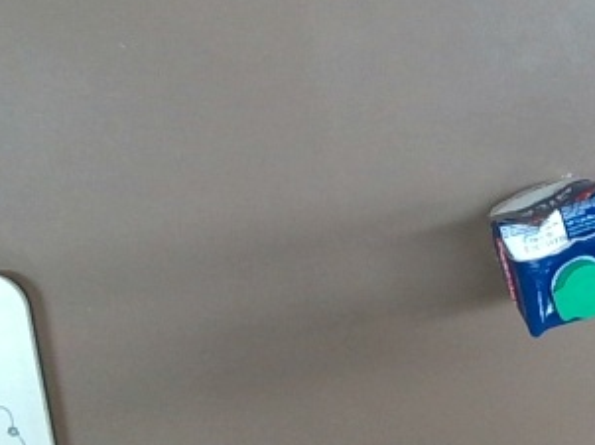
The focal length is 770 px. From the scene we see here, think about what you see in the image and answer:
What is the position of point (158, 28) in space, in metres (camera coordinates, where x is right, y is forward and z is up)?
(-0.108, 0.632, 0.155)

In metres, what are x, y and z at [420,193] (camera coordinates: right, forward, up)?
(0.099, 0.603, 0.023)

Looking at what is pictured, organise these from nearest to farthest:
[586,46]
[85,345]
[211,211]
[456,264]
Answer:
[586,46]
[456,264]
[211,211]
[85,345]

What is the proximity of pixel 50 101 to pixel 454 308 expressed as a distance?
1.219ft

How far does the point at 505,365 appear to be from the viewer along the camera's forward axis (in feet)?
1.995

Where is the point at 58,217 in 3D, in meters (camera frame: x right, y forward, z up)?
(-0.196, 0.678, 0.004)

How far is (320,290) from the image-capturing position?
635 millimetres

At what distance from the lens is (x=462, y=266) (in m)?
0.604

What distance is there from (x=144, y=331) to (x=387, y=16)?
1.089 feet

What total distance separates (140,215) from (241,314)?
0.116m

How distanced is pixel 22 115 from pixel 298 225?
0.807ft

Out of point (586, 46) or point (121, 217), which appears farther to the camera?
point (121, 217)

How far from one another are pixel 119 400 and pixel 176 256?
140 mm

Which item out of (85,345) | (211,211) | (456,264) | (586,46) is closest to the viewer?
(586,46)

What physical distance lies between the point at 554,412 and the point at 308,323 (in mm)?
216

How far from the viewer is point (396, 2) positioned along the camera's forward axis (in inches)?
22.99

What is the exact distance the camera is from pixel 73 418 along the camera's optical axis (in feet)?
2.312

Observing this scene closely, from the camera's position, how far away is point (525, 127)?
1.887 ft

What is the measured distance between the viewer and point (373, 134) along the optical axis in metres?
0.605

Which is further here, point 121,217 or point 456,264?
point 121,217

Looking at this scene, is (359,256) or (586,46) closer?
(586,46)

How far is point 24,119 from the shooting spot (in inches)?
26.40

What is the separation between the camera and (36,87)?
0.664 metres
